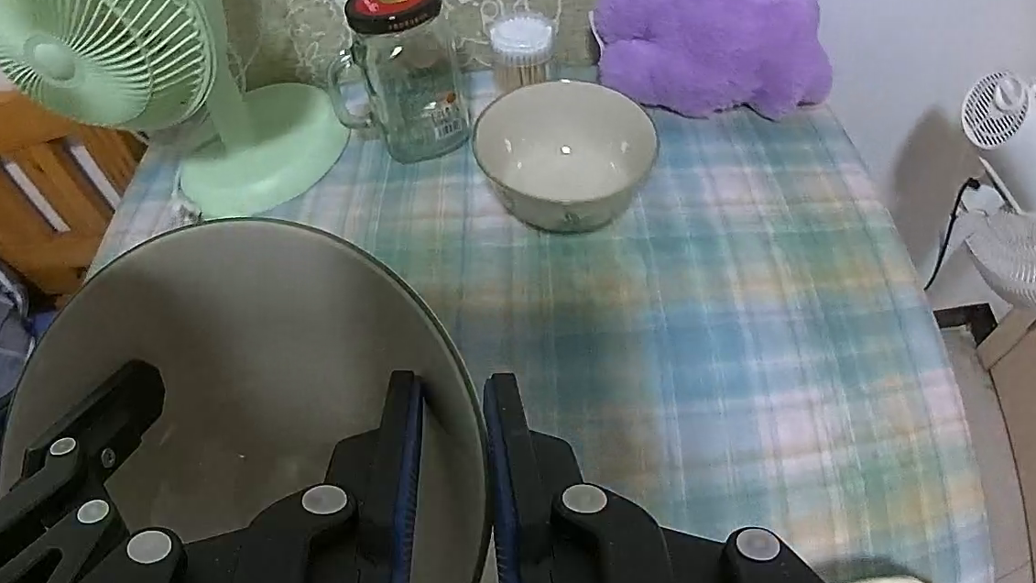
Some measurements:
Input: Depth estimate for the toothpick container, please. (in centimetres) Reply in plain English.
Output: The toothpick container has a depth from the camera of 44.5 cm.
